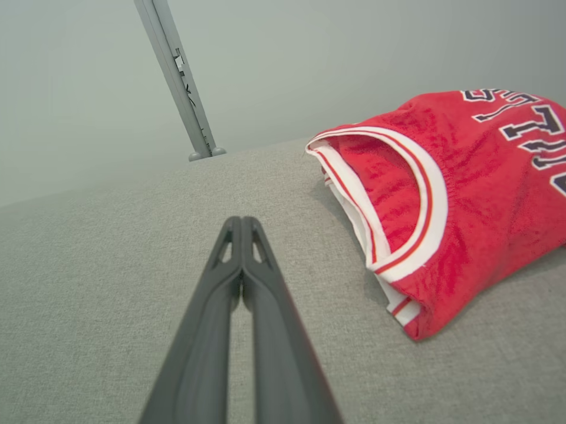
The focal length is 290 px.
1. how far away is pixel x=487, y=259 from the camera in this shot
(Unit: centimetres)
Around 20.8cm.
2. Find the garment. Give the pixel, then the depth in centimetres. Answer N/A if you can't see it.
x=470, y=194, 22.4cm
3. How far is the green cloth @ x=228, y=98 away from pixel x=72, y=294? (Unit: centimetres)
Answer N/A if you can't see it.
N/A
